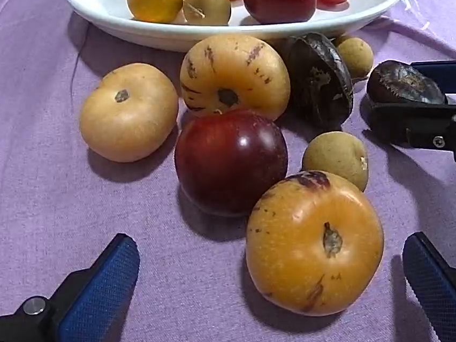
Prompt: I'm wondering whether the dark fruit at (230, 157) is less wide than 20 mm.
Response: no

Prompt: Depth estimate for the dark fruit at (230, 157), please.
Response: 107 mm

Prompt: Quick one: depth of the yellow-orange speckled fruit at (313, 232)?
Response: 88 mm

